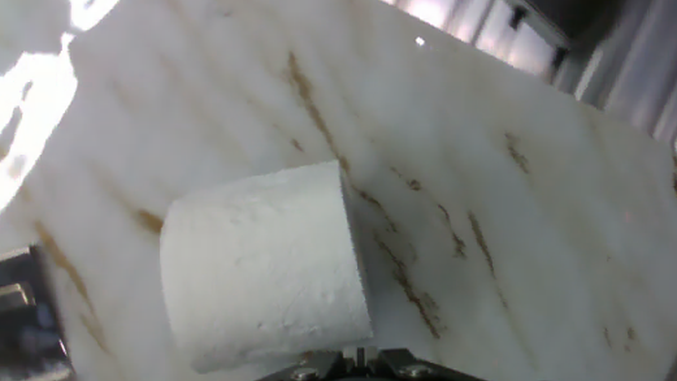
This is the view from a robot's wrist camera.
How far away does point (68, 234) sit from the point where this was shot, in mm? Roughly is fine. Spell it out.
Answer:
four hundred thirty millimetres
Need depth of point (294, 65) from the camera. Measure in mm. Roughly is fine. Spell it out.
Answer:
four hundred twenty-four millimetres
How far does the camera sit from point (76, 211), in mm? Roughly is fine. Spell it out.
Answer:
four hundred thirty millimetres
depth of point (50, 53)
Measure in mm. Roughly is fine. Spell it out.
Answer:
four hundred thirty-three millimetres
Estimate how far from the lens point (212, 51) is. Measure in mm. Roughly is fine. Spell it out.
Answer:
four hundred twenty-seven millimetres
